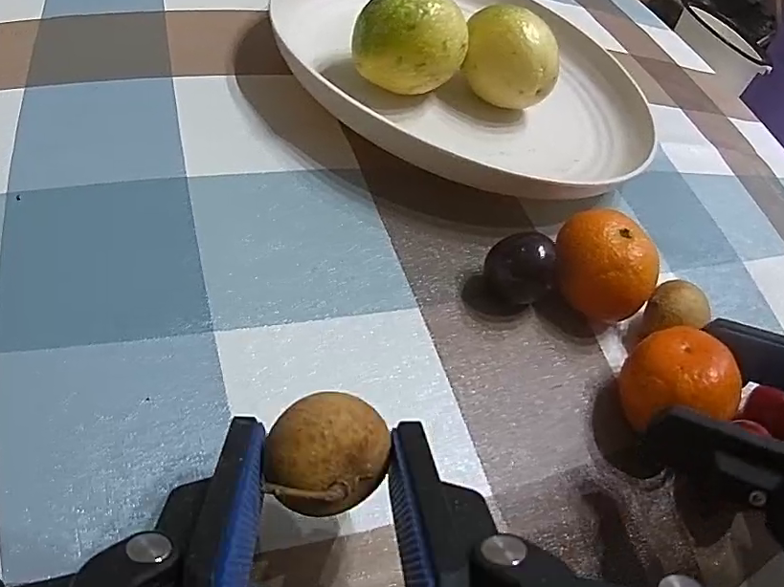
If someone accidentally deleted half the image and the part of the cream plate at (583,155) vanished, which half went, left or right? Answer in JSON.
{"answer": "right"}
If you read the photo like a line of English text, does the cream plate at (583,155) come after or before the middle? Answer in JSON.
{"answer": "after"}
